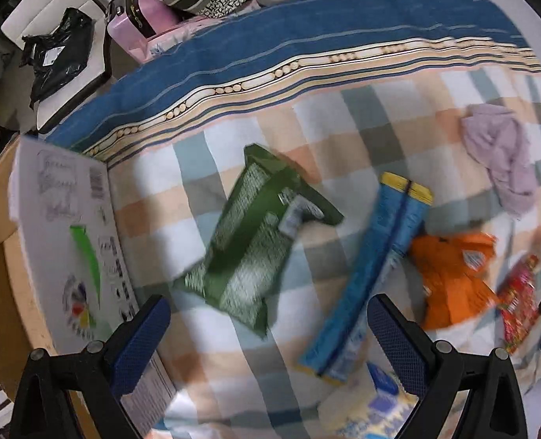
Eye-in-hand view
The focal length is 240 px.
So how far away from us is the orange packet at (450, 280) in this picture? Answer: Approx. 12.9 cm.
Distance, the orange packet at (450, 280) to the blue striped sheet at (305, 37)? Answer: Approx. 23.0 cm.
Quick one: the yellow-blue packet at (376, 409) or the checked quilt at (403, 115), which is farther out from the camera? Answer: The checked quilt.
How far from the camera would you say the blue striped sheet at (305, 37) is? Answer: Approx. 17.0 cm.
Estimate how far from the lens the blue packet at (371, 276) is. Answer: Approx. 15.8 cm.
